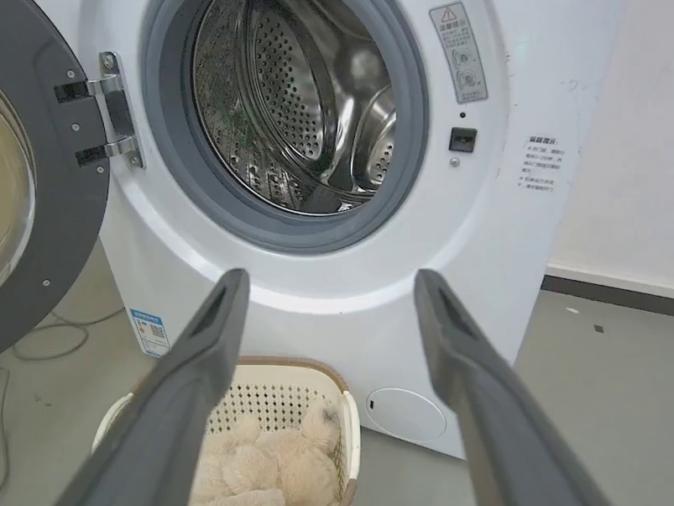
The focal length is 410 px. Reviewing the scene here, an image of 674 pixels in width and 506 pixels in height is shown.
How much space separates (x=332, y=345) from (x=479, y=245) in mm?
252

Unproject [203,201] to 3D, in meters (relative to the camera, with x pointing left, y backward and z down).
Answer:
(0.180, -0.548, -0.069)

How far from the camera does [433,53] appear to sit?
0.366 meters

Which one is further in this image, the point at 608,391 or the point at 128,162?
the point at 608,391

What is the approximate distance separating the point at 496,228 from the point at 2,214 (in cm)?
51.3

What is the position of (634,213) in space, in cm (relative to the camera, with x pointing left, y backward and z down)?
(-59.8, -83.4, -7.9)

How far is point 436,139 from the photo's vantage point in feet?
1.324

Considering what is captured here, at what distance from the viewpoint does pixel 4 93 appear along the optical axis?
398mm

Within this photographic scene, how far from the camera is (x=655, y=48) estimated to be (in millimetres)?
697

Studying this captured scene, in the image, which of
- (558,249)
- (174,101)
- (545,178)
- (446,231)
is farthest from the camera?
(558,249)

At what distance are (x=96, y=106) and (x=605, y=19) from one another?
51.3cm

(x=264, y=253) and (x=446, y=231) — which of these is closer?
(x=446, y=231)

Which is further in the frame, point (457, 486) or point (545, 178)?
point (457, 486)

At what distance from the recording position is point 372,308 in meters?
0.513

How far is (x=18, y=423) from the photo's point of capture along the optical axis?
67.9cm

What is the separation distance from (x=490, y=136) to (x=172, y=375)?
0.372 meters

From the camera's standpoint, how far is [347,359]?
0.574 meters

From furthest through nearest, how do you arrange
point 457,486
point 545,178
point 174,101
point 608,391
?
1. point 608,391
2. point 457,486
3. point 174,101
4. point 545,178

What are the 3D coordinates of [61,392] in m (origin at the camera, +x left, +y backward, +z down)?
(0.513, -0.735, 0.261)

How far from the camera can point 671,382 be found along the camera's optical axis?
75.1cm

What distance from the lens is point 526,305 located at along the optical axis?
43.6cm

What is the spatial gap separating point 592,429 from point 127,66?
86.6 centimetres

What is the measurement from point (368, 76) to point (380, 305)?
469 mm
